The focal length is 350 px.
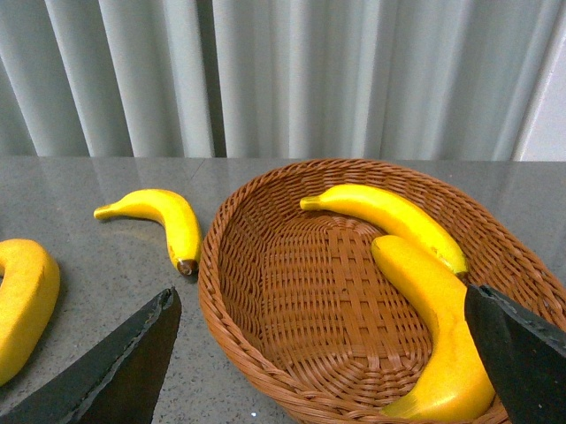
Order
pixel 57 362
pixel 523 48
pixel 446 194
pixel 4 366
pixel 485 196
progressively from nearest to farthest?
pixel 4 366, pixel 57 362, pixel 446 194, pixel 485 196, pixel 523 48

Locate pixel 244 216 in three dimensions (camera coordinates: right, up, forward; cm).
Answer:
(-3.9, -0.1, 35.5)

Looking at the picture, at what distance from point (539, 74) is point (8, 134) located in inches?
37.44

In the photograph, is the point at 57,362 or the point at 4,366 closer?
the point at 4,366

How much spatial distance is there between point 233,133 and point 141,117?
0.531ft

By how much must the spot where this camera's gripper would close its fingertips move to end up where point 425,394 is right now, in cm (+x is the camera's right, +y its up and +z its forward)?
(6.9, -7.4, 8.9)

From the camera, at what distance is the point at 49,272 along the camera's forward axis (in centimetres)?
30.9

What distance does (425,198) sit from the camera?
0.39 m

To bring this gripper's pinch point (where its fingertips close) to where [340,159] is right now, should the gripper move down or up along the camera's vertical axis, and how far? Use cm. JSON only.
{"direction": "up", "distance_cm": 9.4}

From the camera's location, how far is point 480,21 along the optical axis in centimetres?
54.2

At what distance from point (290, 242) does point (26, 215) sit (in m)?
0.35

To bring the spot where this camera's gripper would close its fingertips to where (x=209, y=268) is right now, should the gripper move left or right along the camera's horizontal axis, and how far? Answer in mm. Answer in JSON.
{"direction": "left", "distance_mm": 63}

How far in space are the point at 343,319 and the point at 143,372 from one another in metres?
0.23

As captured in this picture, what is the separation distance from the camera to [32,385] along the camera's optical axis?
24.6 centimetres

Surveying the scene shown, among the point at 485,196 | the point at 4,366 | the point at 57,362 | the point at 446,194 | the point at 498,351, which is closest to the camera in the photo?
the point at 498,351

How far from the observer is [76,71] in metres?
0.57

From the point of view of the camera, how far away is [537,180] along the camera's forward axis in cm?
55.0

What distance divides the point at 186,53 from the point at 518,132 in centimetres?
58.1

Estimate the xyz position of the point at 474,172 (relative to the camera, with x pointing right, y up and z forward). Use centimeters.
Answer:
(31.8, 7.3, 58.3)

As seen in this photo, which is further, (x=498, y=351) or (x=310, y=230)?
(x=310, y=230)

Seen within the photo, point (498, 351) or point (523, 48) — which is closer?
point (498, 351)

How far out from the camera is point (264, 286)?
320 mm

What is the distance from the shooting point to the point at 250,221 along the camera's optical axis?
14.39 inches

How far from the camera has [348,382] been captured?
0.773 feet

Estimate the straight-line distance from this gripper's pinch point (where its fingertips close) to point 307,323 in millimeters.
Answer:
192

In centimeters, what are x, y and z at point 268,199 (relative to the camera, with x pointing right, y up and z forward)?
(-1.7, 1.9, 40.0)

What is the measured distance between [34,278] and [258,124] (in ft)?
1.50
